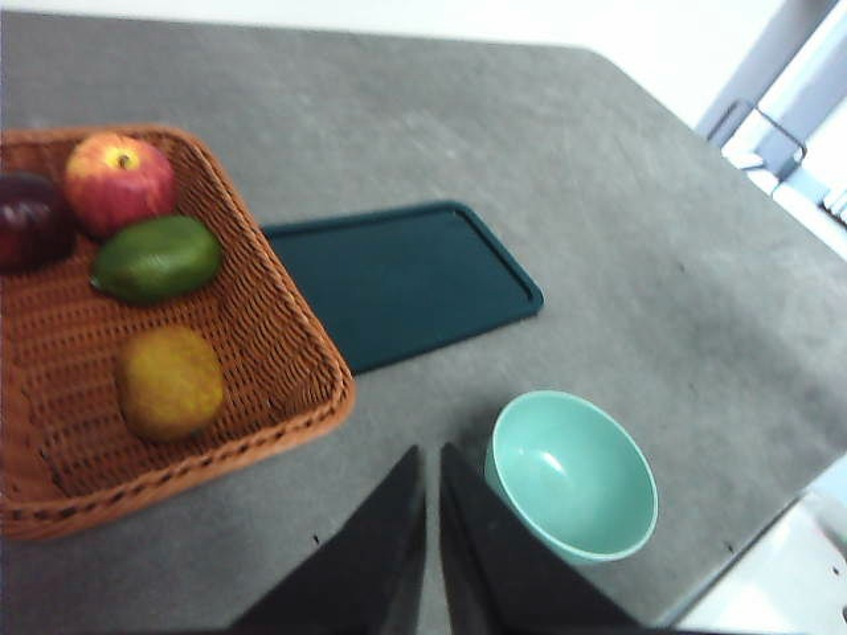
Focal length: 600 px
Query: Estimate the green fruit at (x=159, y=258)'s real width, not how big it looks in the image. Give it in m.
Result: 0.052
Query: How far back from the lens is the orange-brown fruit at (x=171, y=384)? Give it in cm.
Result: 33.8
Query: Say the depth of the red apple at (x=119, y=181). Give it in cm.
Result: 39.9
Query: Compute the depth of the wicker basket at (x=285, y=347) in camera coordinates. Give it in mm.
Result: 397
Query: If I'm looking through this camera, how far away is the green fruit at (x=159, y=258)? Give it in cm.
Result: 39.2
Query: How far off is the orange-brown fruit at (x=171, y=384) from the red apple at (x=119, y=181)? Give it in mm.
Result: 153
